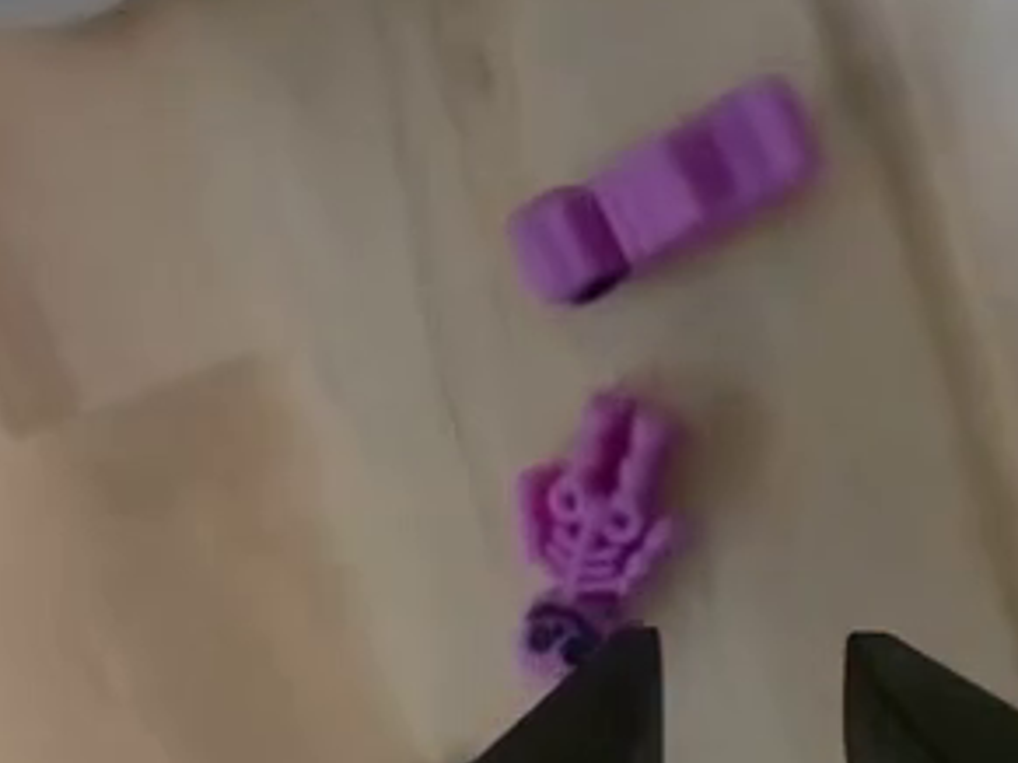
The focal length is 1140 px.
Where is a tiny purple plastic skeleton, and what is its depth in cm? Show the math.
Position in the image: (592, 519)
Edges: (522, 537), (676, 537)
Span in pixels = 676 − 522 = 154 px
Physical span ≈ 1.8 cm
Depth = focal length × physical span ÷ span in pixels = 1140 × 1.8 ÷ 154 = 13.3 cm
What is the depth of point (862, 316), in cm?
12.8
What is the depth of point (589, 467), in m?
0.129
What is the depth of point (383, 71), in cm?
13.0
